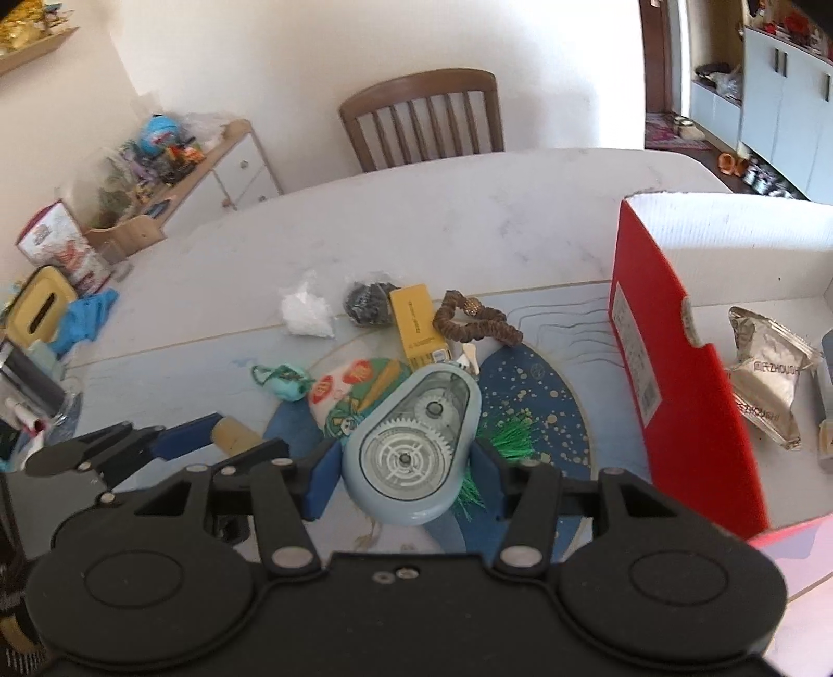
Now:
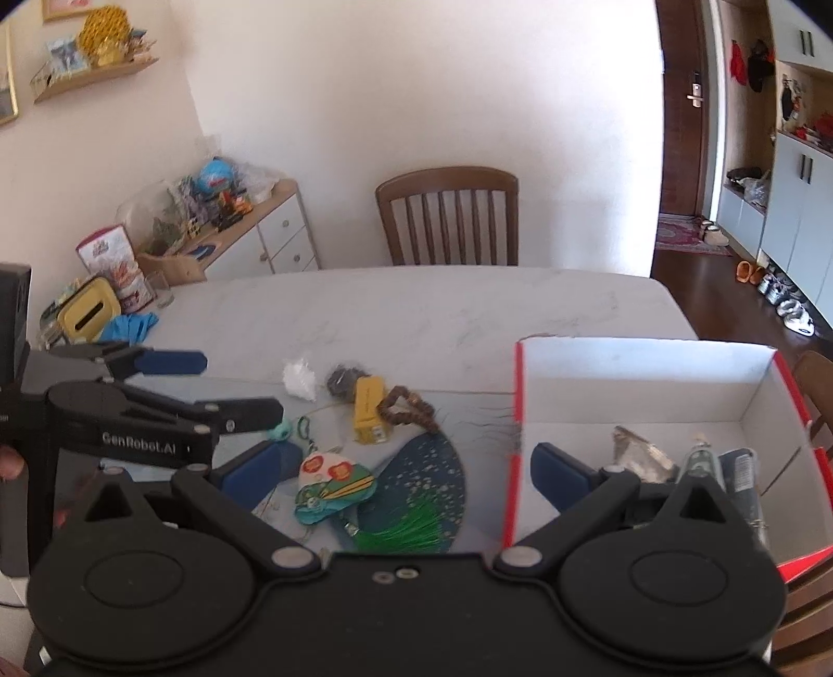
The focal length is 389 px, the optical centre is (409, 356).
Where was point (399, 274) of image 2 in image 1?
[398, 174]
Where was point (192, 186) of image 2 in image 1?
[135, 150]
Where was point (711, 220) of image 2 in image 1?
[684, 116]
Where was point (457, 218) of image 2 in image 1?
[433, 127]
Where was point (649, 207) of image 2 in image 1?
[635, 95]
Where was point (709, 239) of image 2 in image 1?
[685, 134]
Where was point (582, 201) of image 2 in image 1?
[565, 95]
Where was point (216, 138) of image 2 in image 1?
[153, 95]
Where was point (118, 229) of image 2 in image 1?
[58, 207]
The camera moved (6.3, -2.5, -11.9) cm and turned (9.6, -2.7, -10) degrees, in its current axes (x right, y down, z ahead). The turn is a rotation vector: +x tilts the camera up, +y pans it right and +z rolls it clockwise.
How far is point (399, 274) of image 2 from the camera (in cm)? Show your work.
Match in image 1: (398, 174)
Lens distortion: too large to triangulate
Depth by eye ≈ 67.4 cm
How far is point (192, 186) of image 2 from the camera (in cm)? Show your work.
Match in image 1: (135, 150)
Lens distortion: too large to triangulate
Depth by eye ≈ 113.2 cm
